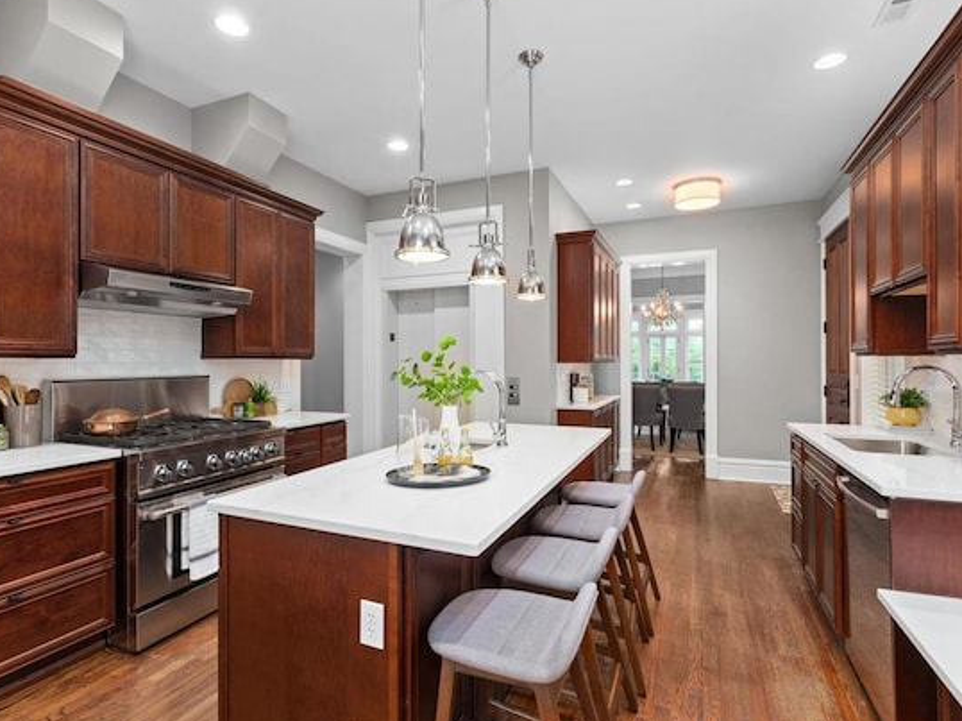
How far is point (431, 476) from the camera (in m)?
1.98
